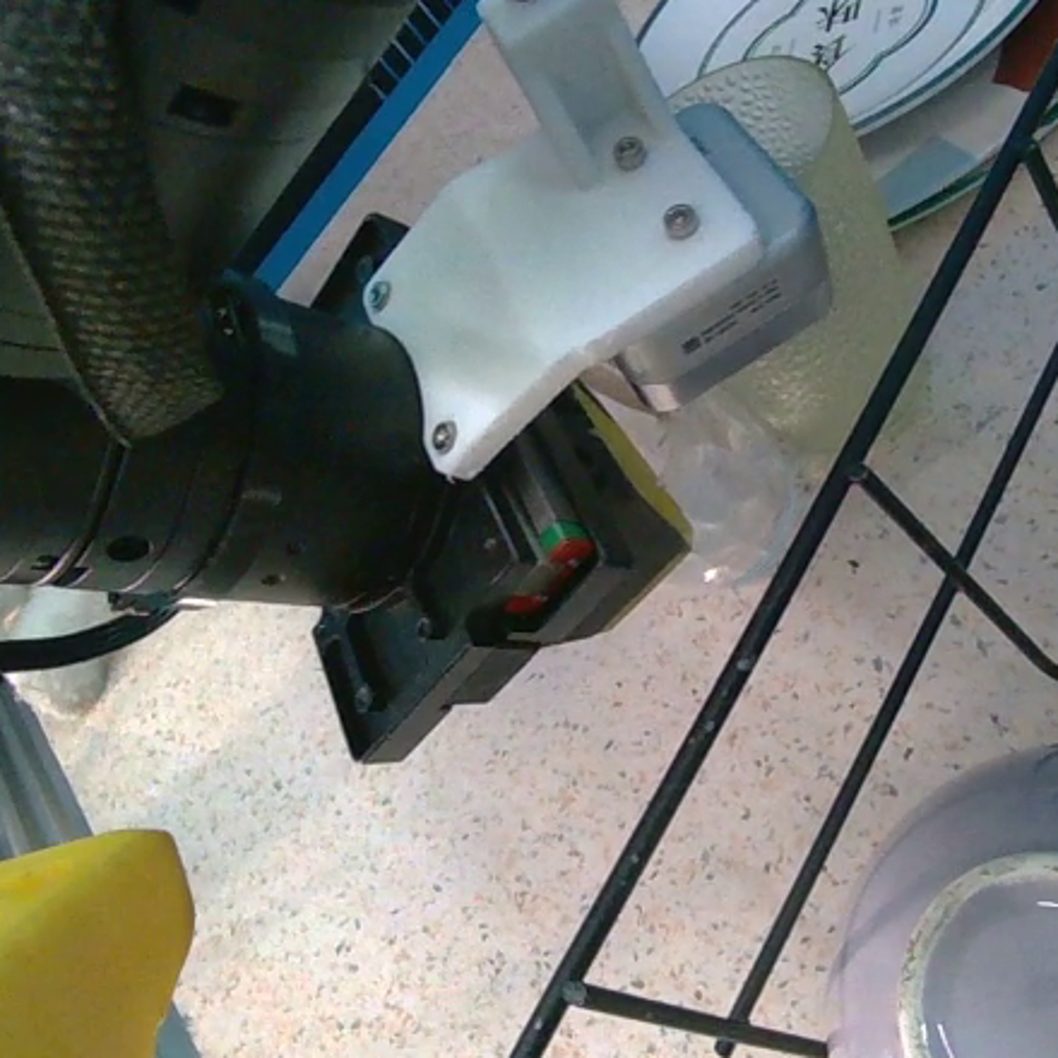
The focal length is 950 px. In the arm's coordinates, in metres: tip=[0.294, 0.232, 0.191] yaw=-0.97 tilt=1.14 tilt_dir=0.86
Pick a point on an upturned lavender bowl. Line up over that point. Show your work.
Upturned lavender bowl: pixel (1023, 955)
Going straight down, the gripper lands at: (921, 999)
Offset right in the image ≈ 0.018 m
Offset up in the image ≈ 0.005 m
Image right, in the arm's axes = (cos(yaw), sin(yaw)) = (cos(-0.97), sin(-0.97)) = (0.565, -0.825)
Image up, in the arm's axes = (-sin(yaw), cos(yaw)) = (0.825, 0.565)
Move = offset right · image right + offset up · image up = 0.018 · (0.565, -0.825) + 0.005 · (0.825, 0.565) = (0.014, -0.012) m
Goal = tip + move = (0.294, 0.232) + (0.014, -0.012) = (0.308, 0.220) m
Length of the move = √(0.014² + (-0.012)²) = 0.018 m
Lined up before moving (within 0.02 m)? 0.018 < 0.02, so yes
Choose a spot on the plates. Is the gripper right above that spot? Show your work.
Plates: pixel (854, 15)
Going straight down, the gripper lands at: (921, 999)
Offset right in the image ≈ 0.026 m (measured parallel to the ground, though from here the point appears left of the landing spot)
Offset up in the image ≈ 0.390 m
Image right, in the arm's axes = (cos(yaw), sin(yaw)) = (cos(-0.97), sin(-0.97)) = (0.565, -0.825)
Image up, in the arm's axes = (-sin(yaw), cos(yaw)) = (0.825, 0.565)
Move = offset right · image right + offset up · image up = 0.026 · (0.565, -0.825) + 0.390 · (0.825, 0.565) = (0.336, 0.199) m
Goal = tip + move = (0.294, 0.232) + (0.336, 0.199) = (0.630, 0.431) m
Length of the move = √(0.336² + 0.199²) = 0.391 m
Lined up (within 0.02 m)? 0.391 ≥ 0.02, so no
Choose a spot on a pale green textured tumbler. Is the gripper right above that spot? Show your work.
Pale green textured tumbler: pixel (842, 210)
Going straight down, the gripper lands at: (921, 999)
Offset right in the image ≈ 0.016 m (measured parallel to the ground, though from here the point appears left of the landing spot)
Offset up in the image ≈ 0.188 m
Image right, in the arm's axes = (cos(yaw), sin(yaw)) = (cos(-0.97), sin(-0.97)) = (0.565, -0.825)
Image up, in the arm's axes = (-sin(yaw), cos(yaw)) = (0.825, 0.565)
Move = offset right · image right + offset up · image up = 0.016 · (0.565, -0.825) + 0.188 · (0.825, 0.565) = (0.164, 0.093) m
Goal = tip + move = (0.294, 0.232) + (0.164, 0.093) = (0.458, 0.325) m
Length of the move = √(0.164² + 0.093²) = 0.189 m
Lined up (within 0.02 m)? 0.189 ≥ 0.02, so no
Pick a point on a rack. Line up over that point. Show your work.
Rack: pixel (958, 573)
Going straight down, the gripper lands at: (921, 999)
Offset right in the image ≈ 0.019 m
Offset up in the image ≈ 0.088 m
Image right, in the arm's axes = (cos(yaw), sin(yaw)) = (cos(-0.97), sin(-0.97)) = (0.565, -0.825)
Image up, in the arm's axes = (-sin(yaw), cos(yaw)) = (0.825, 0.565)
Move = offset right · image right + offset up · image up = 0.019 · (0.565, -0.825) + 0.088 · (0.825, 0.565) = (0.083, 0.034) m
Goal = tip + move = (0.294, 0.232) + (0.083, 0.034) = (0.377, 0.266) m
Length of the move = √(0.083² + 0.034²) = 0.090 m
Lined up before moving (within 0.02 m)? 0.090 ≥ 0.02, so no
